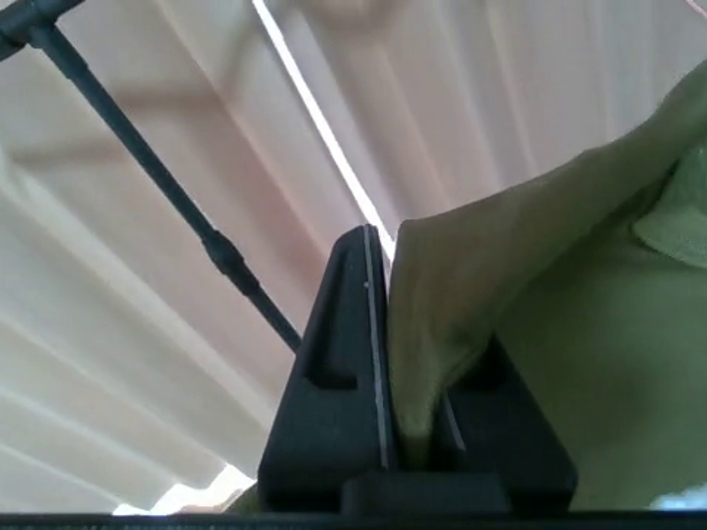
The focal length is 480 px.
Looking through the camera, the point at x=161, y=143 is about 633 millimeters away.
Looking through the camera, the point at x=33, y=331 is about 852 millimeters away.
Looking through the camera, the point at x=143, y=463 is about 1172 millimeters away.
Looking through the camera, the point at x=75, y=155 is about 647 millimeters away.
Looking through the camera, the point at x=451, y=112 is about 681 millimeters away.
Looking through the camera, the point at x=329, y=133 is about 646 millimeters away.
